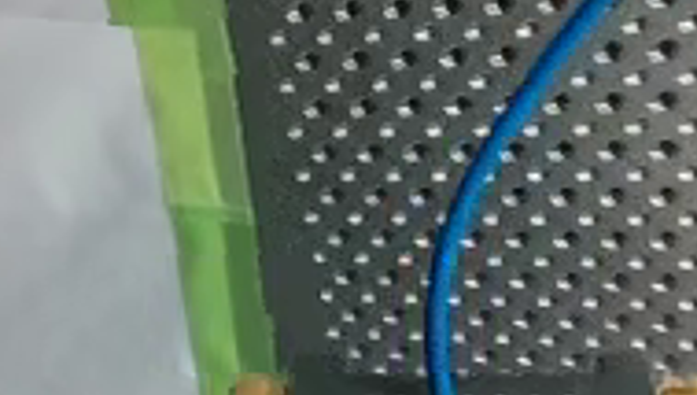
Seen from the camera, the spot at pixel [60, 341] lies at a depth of 57.8 centimetres.
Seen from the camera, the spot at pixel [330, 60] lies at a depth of 44.8 centimetres.
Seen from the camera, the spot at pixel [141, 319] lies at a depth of 54.8 centimetres.
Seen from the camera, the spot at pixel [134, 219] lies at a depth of 51.9 centimetres.
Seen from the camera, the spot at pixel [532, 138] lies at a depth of 43.5 centimetres.
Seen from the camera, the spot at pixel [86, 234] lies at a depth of 53.6 centimetres.
